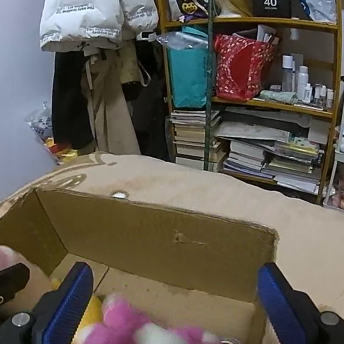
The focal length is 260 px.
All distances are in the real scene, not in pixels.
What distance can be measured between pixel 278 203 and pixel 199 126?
28.06 inches

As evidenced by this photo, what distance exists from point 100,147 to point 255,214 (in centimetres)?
99.1

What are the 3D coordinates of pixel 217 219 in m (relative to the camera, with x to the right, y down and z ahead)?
(0.034, 0.035, 0.190)

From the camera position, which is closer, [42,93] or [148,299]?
[148,299]

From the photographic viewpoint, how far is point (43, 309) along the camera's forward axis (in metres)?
0.071

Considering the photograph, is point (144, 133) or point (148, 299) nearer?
point (148, 299)

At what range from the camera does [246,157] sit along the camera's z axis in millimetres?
1069

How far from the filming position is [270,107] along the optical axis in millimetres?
949

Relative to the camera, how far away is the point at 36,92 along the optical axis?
1.139 meters

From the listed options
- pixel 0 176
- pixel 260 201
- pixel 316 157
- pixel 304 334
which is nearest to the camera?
pixel 304 334

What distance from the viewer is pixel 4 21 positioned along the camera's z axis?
89.2 cm

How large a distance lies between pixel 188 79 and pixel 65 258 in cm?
84.9

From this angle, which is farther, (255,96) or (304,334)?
(255,96)

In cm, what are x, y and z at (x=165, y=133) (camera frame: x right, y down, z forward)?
(-3.2, -18.0, 122.7)

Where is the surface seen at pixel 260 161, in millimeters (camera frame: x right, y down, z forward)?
(368, -48, 1045)

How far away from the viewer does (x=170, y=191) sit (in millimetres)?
440

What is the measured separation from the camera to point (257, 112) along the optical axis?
39.49 inches

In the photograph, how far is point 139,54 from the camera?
44.59 inches

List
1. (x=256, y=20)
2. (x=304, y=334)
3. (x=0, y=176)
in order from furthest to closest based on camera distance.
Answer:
(x=0, y=176)
(x=256, y=20)
(x=304, y=334)

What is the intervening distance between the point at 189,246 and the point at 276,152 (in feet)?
2.904

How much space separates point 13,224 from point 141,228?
0.138 metres

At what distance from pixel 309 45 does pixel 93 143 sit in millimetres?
1088

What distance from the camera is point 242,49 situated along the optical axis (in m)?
0.865
